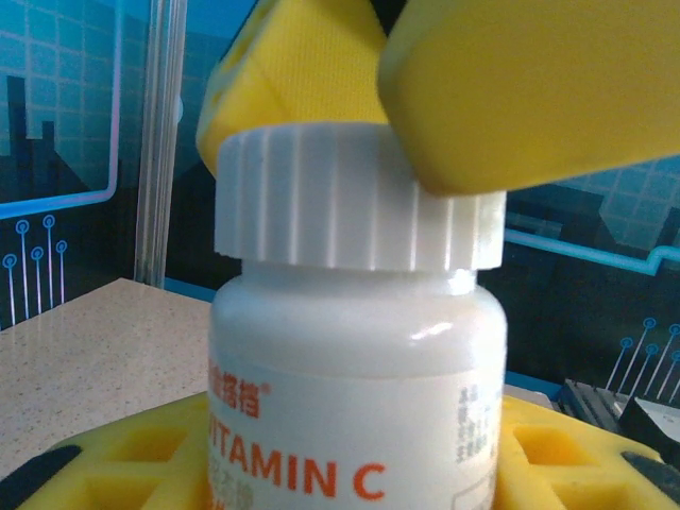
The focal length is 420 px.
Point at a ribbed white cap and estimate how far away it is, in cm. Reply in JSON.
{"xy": [320, 193], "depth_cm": 4.4}
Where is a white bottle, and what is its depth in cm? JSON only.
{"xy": [357, 335], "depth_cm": 4.5}
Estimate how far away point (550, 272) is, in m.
0.616
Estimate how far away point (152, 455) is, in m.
0.073
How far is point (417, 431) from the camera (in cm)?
4.6
